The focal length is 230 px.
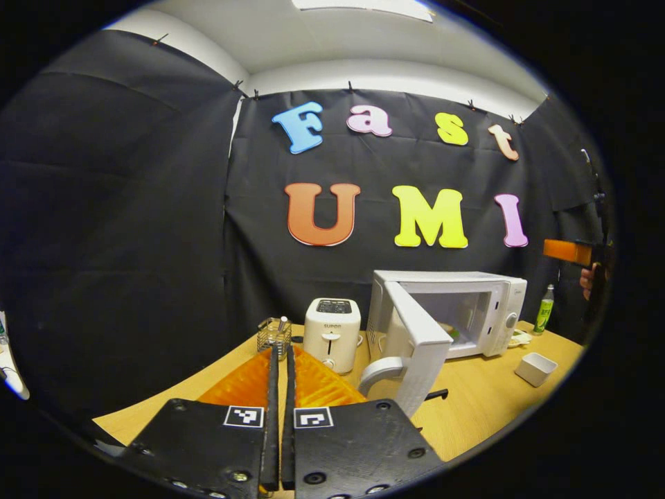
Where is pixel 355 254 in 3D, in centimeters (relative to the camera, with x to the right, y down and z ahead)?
(9.2, 2.0, 89.0)

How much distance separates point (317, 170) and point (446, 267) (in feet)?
2.42

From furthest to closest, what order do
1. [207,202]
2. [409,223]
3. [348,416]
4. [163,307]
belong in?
[409,223] → [207,202] → [163,307] → [348,416]

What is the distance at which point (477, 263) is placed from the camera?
856mm

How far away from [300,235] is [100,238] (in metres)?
0.74

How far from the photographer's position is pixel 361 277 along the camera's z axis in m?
0.88

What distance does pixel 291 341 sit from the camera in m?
0.55

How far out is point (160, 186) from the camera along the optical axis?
22.13 inches

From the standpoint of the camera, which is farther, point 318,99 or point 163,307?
point 318,99

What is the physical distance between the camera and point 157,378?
0.48 meters

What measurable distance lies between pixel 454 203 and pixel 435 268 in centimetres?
34.8

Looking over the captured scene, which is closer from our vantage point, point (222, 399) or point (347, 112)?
point (222, 399)

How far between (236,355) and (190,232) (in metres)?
0.55

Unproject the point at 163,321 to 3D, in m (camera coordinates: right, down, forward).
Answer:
(-0.571, 0.292, 0.564)

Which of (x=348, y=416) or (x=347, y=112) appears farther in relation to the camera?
(x=347, y=112)

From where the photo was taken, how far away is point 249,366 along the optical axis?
108 mm

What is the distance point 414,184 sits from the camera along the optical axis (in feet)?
2.98

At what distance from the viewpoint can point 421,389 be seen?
13.3 centimetres

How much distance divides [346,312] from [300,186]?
26.46 inches

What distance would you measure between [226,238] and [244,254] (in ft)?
0.38

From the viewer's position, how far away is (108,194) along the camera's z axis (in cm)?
37.9

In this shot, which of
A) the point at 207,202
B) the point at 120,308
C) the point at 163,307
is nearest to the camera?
the point at 120,308

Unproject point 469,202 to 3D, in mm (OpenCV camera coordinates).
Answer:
(660, -248, 885)
